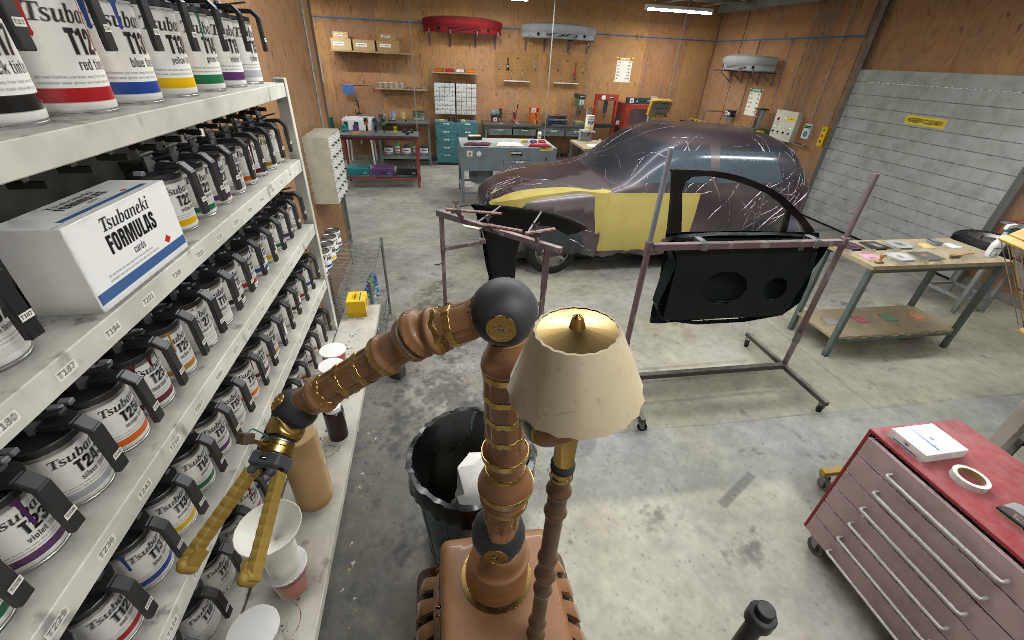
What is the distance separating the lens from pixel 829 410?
3.008 meters

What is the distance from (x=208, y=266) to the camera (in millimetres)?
1118

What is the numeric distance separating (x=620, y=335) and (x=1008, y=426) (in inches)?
98.28

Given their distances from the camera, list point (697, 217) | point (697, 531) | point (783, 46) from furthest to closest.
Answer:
1. point (783, 46)
2. point (697, 217)
3. point (697, 531)

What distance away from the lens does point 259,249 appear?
134.3 centimetres

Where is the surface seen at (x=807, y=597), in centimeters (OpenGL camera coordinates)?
(135.3, -127.0, -193.2)

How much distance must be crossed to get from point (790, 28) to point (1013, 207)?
15.196 ft

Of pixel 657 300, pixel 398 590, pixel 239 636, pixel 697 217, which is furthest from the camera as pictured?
pixel 697 217

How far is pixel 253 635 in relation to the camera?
0.960 metres

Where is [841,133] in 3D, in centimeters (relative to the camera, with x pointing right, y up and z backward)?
(490.5, 277.6, -628.2)

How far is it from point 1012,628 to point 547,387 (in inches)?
74.59

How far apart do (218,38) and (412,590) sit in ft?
7.178

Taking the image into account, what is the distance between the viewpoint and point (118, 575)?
0.743m

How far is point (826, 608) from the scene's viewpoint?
6.219ft

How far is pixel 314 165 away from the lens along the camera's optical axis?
10.460ft

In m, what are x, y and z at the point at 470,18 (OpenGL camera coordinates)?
(-0.767, 5.574, -7.802)

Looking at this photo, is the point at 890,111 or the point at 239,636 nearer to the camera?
the point at 239,636

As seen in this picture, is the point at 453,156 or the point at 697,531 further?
the point at 453,156

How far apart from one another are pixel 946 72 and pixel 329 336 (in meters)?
7.383

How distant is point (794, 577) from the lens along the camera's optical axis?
6.579 feet

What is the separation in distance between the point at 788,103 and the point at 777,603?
815.4 cm

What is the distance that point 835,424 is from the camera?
2.891m
